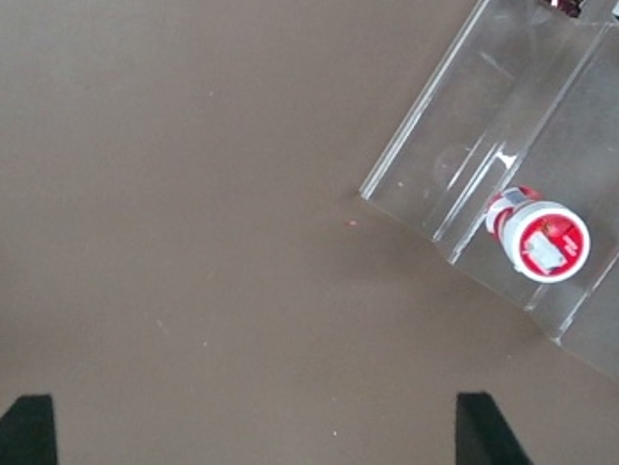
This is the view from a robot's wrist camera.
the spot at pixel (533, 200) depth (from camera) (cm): 46.0
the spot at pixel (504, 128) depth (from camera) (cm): 60.6
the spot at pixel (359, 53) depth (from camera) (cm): 60.1
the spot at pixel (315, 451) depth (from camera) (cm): 69.5
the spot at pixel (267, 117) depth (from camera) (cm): 61.7
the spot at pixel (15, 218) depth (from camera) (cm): 64.8
